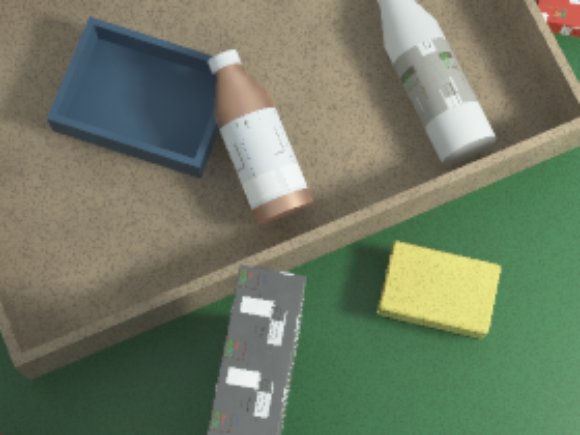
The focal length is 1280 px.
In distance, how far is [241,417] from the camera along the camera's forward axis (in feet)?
3.36

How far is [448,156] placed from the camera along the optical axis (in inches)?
49.74

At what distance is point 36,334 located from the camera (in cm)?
125.2

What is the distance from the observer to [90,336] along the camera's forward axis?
46.60 inches

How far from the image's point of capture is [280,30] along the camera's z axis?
134.5 cm

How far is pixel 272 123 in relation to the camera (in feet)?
4.08

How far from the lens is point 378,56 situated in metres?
1.34

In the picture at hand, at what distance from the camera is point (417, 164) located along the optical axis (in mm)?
1305

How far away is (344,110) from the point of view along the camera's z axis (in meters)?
1.32
